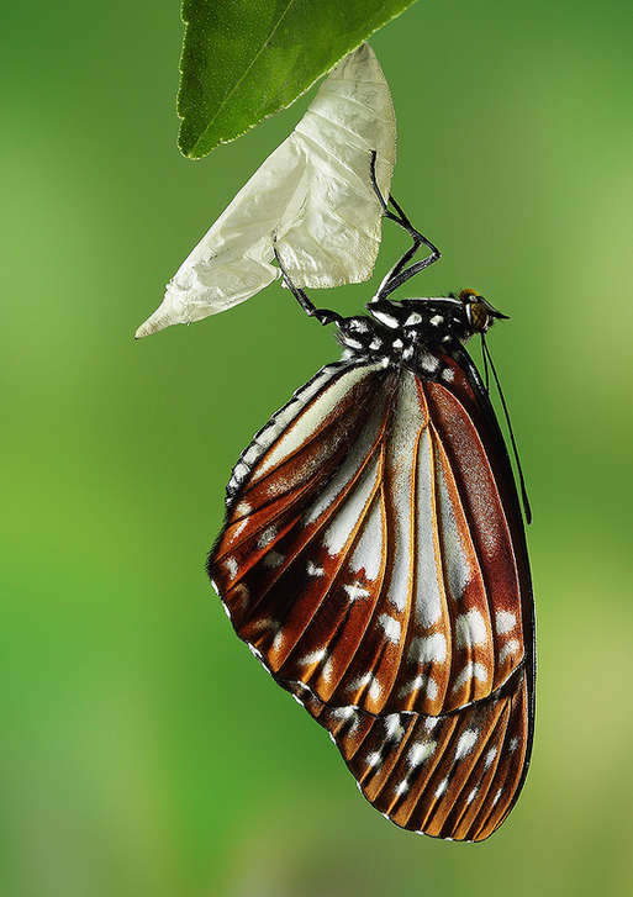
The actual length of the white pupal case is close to 1.1 inches.
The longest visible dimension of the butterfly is 2.5 inches.
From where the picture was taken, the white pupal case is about 4.0 inches away.
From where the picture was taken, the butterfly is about 5.0 inches away.
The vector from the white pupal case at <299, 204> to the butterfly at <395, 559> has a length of 1.6 inches.
